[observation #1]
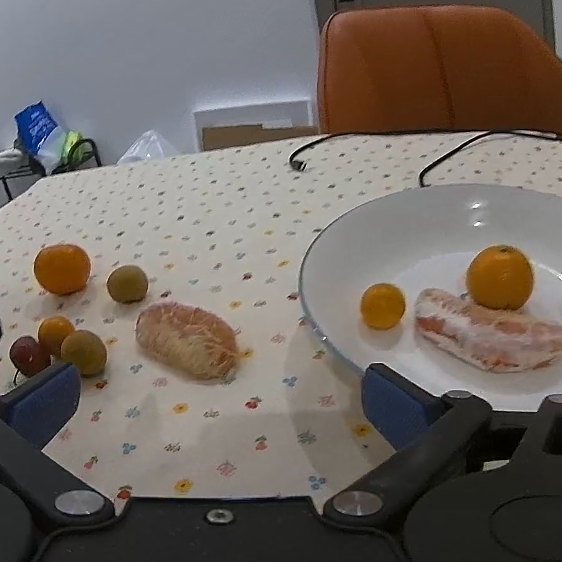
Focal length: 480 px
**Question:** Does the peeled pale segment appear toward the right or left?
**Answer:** left

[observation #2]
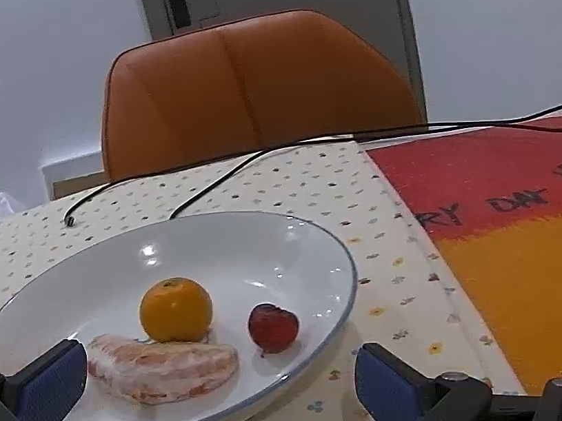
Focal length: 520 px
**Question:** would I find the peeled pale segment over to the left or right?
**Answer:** left

